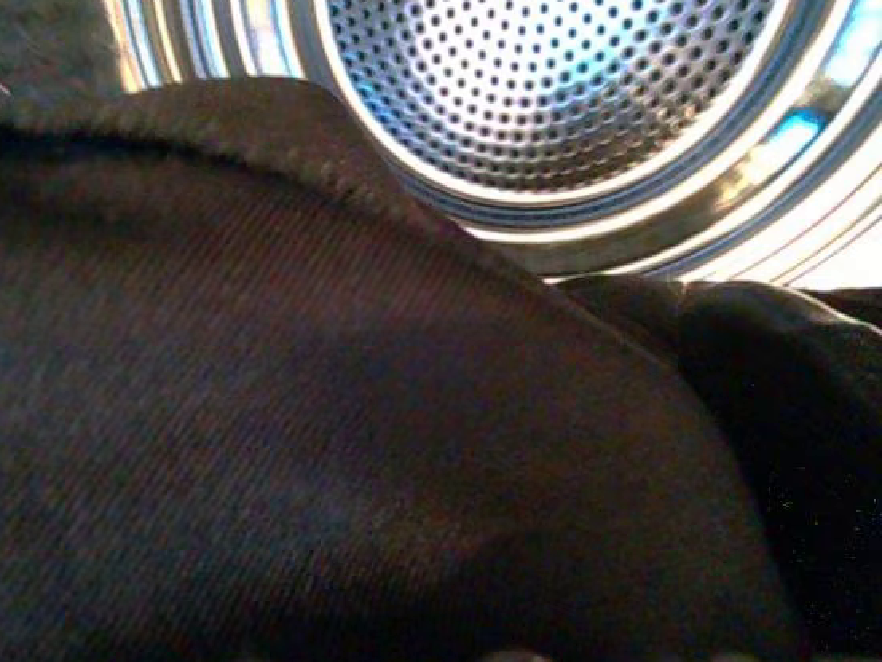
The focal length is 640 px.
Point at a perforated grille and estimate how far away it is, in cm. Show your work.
Location: (539, 64)
Edges: (345, 64), (740, 64)
Size in pixels = 740 - 345 = 395 px
Actual size ~ 27.2 cm
Distance = focal length * actual size / size in pixels = 640 * 27.2 / 395 = 44.1 cm
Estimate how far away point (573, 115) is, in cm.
45.6
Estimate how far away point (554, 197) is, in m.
0.472
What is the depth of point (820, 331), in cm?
6.7
